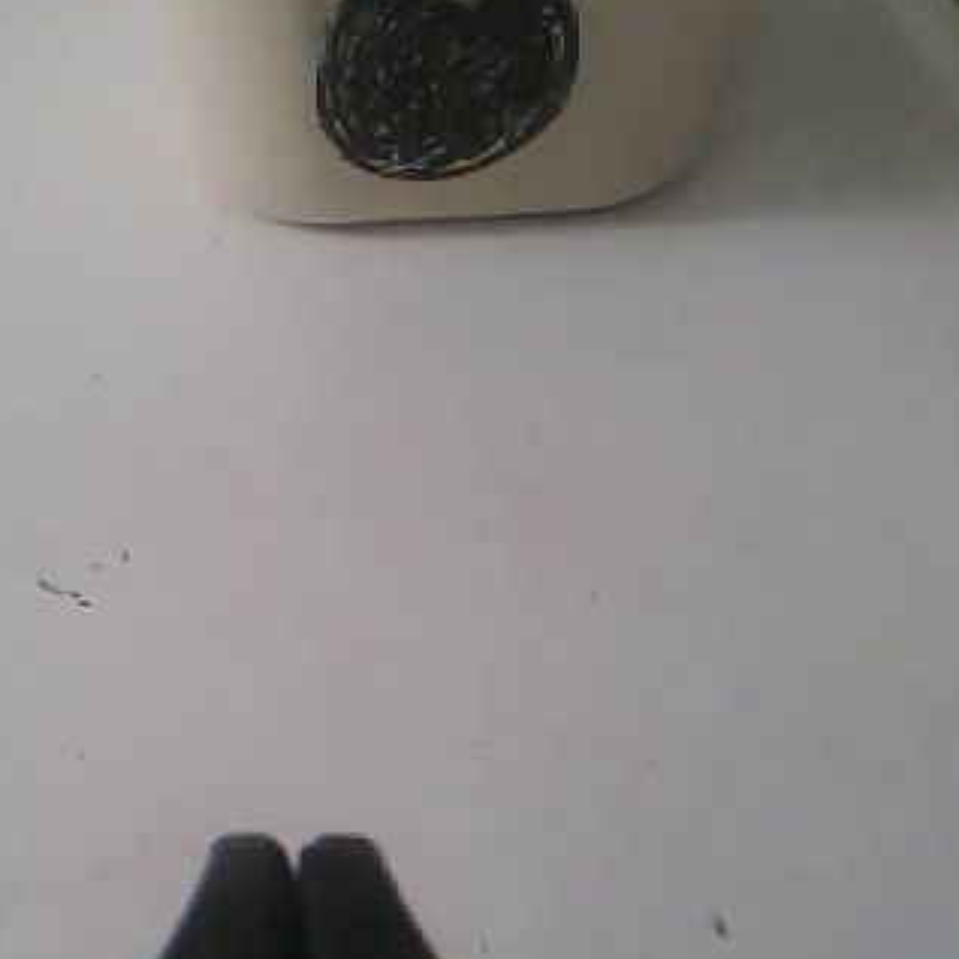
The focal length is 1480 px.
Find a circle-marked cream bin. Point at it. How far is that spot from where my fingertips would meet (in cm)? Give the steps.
Where the fingertips would meet: at (293, 943), depth ≈ 12.0 cm
Circle-marked cream bin: at (514, 55), depth ≈ 38.4 cm
Ahead = object depth - fingertip depth = 38.4 - 12.0 = 26.4 cm
Right of the fingertips ≈ 6.0 cm
Down from the fingertips ≈ -15.9 cm
Total distance = √(ahead² + right² + down²) = √(26.4² + 6.0² + (-15.9)²) = 31.4 cm
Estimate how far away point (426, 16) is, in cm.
37.3
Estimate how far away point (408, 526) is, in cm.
33.6
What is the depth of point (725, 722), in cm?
29.0
